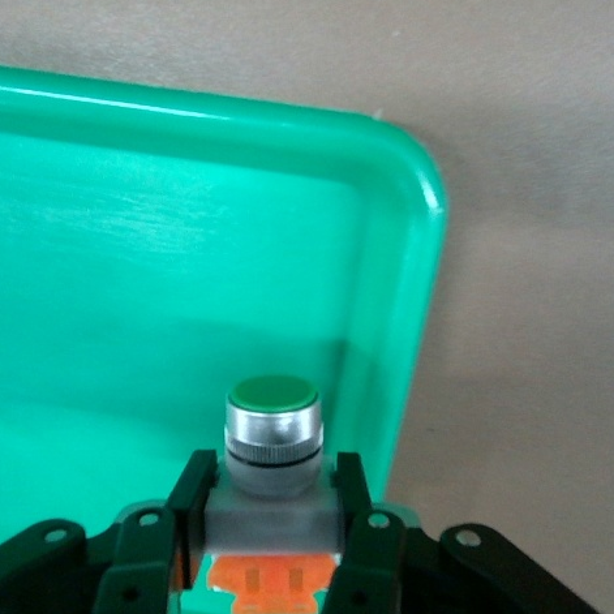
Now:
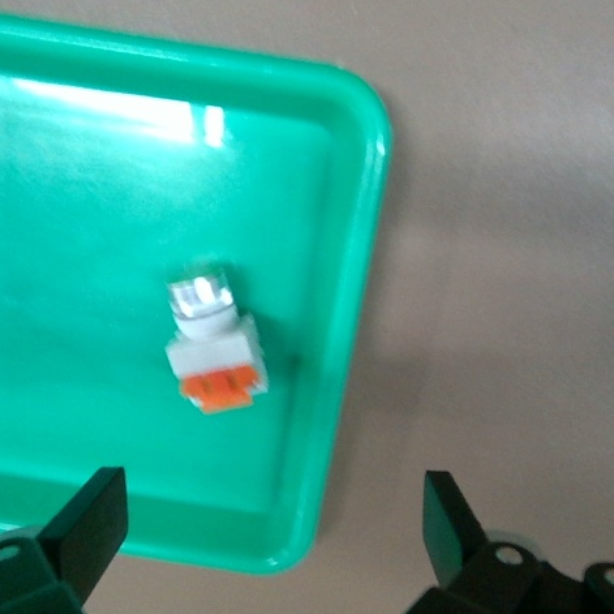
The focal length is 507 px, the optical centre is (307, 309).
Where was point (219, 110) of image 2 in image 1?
[223, 168]
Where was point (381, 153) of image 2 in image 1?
[433, 228]
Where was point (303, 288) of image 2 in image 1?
[328, 380]
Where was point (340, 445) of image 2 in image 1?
hidden
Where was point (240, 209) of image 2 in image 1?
[249, 286]
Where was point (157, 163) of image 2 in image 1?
[145, 232]
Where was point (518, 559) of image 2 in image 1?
on the gripper
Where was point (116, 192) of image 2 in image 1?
[96, 267]
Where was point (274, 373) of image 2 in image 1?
hidden
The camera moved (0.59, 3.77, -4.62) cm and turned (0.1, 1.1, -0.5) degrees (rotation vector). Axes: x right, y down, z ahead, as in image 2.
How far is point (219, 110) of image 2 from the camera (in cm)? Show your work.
Same point in image 1: (223, 168)
Lens distortion: small
Corrected for the turn = (223, 168) rotated by (-0.1, -1.1, 0.5) degrees = (214, 168)
Parallax in y = 168 − 110 = 58 px
Pixels from centre = 168 − 309 = -141 px
Depth = (focal length × move down − pixels from centre × move ahead) ÷ parallax = (507 × 3.77 − (-141) × (-4.62)) ÷ 58 = (1911.39 − 651.42) ÷ 58 = 1259.97 ÷ 58 = 21.7 cm
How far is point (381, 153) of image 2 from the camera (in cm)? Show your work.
Same point in image 1: (433, 228)
Lens distortion: small
Corrected for the turn = (433, 228) rotated by (-0.1, -1.1, 0.5) degrees = (423, 230)
Parallax in y = 230 − 153 = 77 px
Pixels from centre = 230 − 309 = -79 px
Depth = (focal length × move down − pixels from centre × move ahead) ÷ parallax = (507 × 3.77 − (-79) × (-4.62)) ÷ 77 = (1911.39 − 364.98) ÷ 77 = 1546.41 ÷ 77 = 20.1 cm
